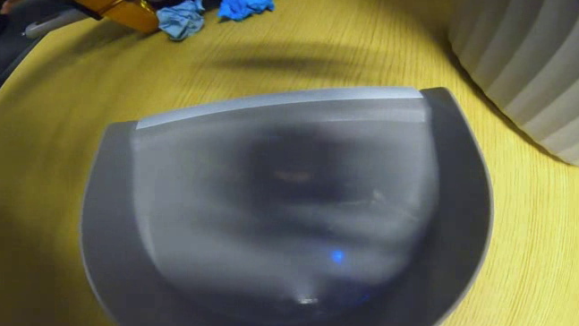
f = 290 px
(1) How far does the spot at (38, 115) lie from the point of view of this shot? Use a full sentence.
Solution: The z-distance from the camera to the spot at (38, 115) is 8.9 in.
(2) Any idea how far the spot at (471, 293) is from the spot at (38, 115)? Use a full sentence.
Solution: A straight line from the spot at (471, 293) to the spot at (38, 115) would be 16.2 in long.
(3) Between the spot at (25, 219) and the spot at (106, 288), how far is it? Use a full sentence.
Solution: The real-world distance between the spot at (106, 288) and the spot at (25, 219) is approximately 6.3 in.
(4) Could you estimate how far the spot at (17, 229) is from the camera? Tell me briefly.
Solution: The spot at (17, 229) sits 6.6 in from the camera.
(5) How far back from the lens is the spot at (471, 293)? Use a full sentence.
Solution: From the viewpoint of this photo, the spot at (471, 293) is 4.3 in away.
